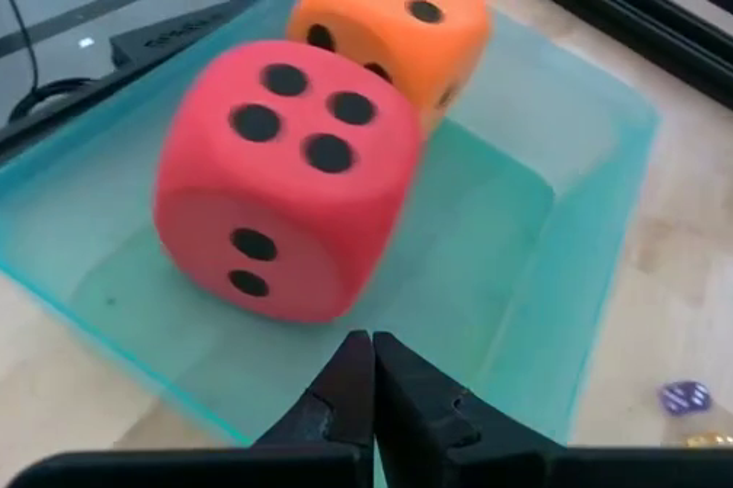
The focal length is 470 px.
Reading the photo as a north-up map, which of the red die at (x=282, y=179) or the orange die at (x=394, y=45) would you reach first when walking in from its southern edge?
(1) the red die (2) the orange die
(1)
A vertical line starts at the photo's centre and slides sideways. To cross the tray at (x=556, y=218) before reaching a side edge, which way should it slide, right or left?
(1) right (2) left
(1)
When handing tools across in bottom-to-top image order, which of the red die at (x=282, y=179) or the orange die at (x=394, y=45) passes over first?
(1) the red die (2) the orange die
(1)
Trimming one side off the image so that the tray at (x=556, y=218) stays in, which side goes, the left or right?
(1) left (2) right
(1)
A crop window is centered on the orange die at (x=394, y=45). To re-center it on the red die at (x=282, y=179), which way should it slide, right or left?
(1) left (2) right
(1)
